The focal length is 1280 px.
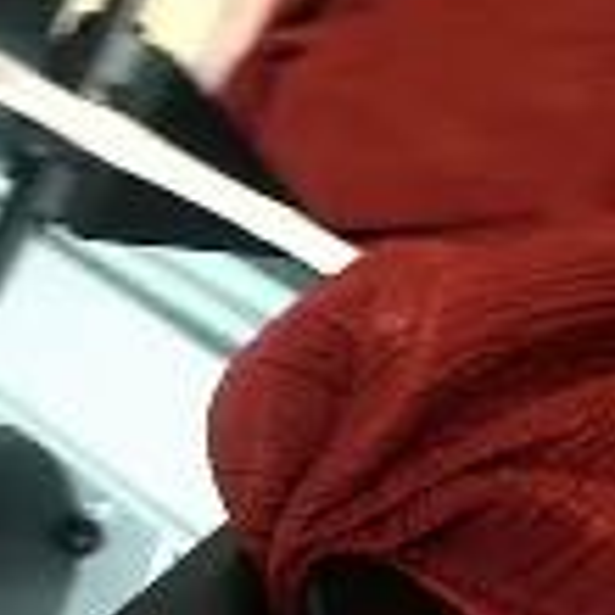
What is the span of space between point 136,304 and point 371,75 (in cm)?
20.1

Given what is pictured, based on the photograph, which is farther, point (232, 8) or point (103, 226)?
point (232, 8)

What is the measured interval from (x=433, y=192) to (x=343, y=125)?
5.1 cm

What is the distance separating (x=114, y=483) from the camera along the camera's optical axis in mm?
611

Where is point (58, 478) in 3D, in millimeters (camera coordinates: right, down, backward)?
(-122, 83, -619)

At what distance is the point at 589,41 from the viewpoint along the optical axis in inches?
15.81

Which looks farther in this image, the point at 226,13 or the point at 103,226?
the point at 226,13

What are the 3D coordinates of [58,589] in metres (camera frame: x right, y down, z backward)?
(-0.118, 0.134, -0.598)

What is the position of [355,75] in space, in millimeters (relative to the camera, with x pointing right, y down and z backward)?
(16, -80, -452)

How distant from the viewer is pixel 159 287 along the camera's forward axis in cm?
59.4

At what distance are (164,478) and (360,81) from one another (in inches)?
9.06

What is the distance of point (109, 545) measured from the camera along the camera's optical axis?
1.995 feet

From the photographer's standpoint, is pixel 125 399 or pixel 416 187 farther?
pixel 125 399

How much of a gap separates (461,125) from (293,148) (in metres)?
0.07

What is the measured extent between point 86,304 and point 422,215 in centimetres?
25.6

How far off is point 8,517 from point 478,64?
0.995 ft

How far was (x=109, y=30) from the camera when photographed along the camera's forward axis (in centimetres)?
32.9

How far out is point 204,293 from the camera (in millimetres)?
577

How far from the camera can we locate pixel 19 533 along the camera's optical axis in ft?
1.90

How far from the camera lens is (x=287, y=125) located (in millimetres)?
463

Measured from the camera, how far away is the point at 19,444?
2.054 ft
